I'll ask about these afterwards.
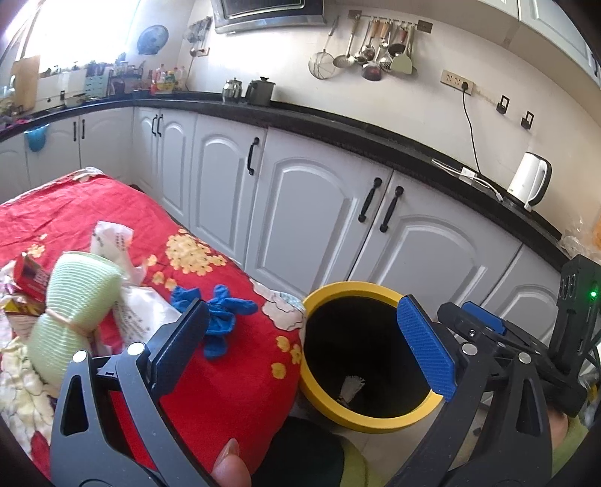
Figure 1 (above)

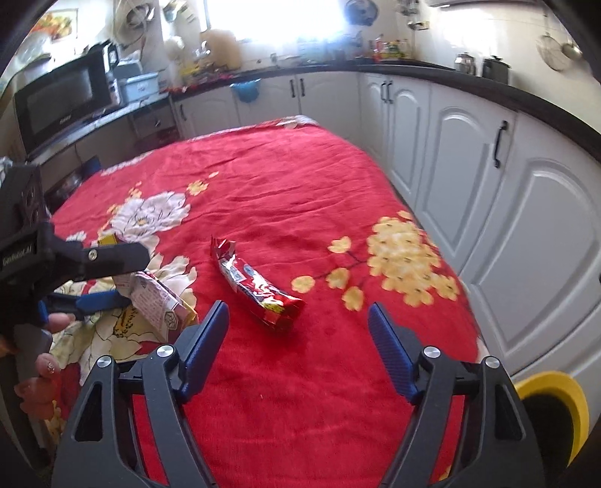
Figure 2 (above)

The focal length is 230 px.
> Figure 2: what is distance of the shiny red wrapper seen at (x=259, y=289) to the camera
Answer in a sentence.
The distance between the camera and the shiny red wrapper seen at (x=259, y=289) comes out to 0.158m.
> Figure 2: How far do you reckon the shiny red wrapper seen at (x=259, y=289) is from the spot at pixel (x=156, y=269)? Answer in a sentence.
The segment joining the shiny red wrapper seen at (x=259, y=289) and the spot at pixel (x=156, y=269) has a length of 0.117m.
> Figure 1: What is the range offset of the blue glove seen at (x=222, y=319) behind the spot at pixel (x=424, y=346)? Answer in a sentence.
Measured from the camera, the blue glove seen at (x=222, y=319) sits behind the spot at pixel (x=424, y=346) by 0.122m.
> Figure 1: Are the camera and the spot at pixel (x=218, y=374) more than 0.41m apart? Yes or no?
no
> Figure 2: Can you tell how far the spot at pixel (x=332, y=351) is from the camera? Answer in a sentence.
Measured from the camera, the spot at pixel (x=332, y=351) is 0.132m away.
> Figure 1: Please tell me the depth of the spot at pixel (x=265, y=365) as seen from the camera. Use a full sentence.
The distance between the camera and the spot at pixel (x=265, y=365) comes out to 0.195m.
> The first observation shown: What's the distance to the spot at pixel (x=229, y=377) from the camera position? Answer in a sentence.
The distance between the lens and the spot at pixel (x=229, y=377) is 0.173m.
